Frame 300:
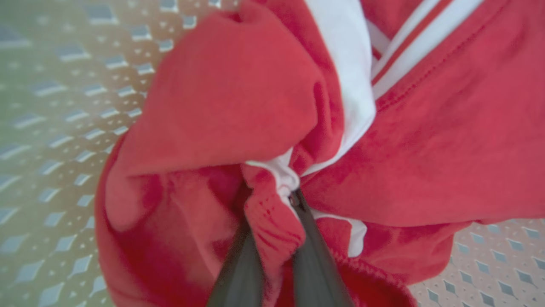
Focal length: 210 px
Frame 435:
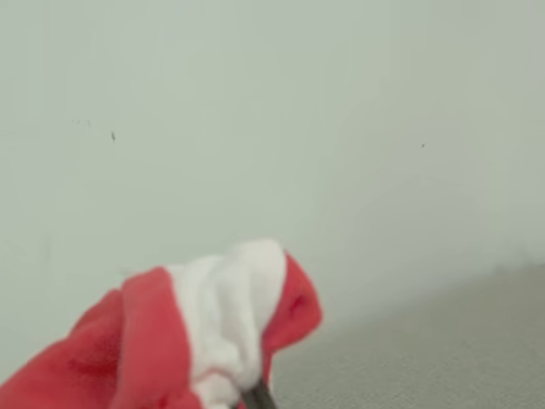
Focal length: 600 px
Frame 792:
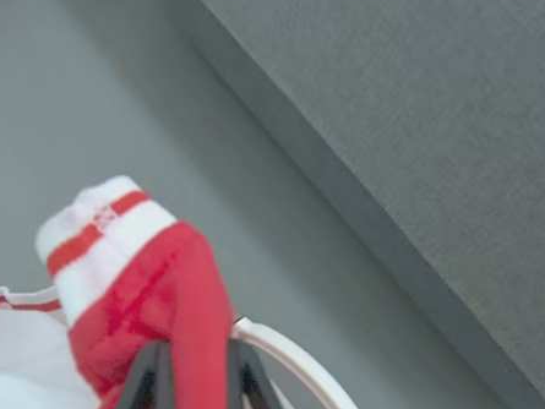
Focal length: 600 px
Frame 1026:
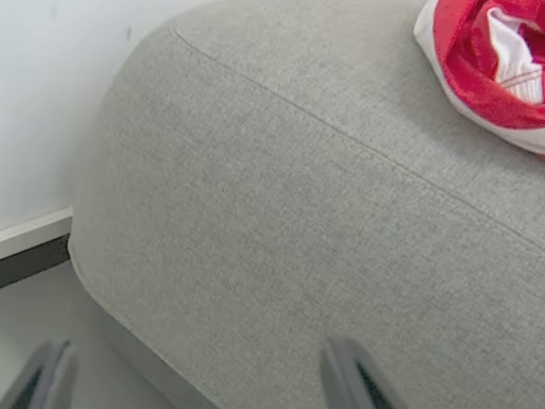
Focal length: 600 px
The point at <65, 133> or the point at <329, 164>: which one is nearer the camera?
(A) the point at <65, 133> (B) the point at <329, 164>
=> (B)
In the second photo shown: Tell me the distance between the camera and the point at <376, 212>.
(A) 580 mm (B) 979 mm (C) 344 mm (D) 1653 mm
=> (B)
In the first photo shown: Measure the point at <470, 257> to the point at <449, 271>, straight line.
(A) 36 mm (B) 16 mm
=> (B)
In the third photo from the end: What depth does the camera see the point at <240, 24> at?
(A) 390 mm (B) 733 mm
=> (B)
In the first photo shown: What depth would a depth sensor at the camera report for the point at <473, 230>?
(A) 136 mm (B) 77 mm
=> (A)
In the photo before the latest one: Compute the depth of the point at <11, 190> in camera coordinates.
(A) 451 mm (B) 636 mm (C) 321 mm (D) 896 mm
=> (A)
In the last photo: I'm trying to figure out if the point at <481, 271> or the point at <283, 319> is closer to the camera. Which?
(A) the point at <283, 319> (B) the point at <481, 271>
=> (B)
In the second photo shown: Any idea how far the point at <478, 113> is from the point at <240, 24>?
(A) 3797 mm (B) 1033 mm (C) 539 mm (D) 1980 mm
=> (C)
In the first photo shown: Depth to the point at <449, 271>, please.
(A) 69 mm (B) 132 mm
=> (B)
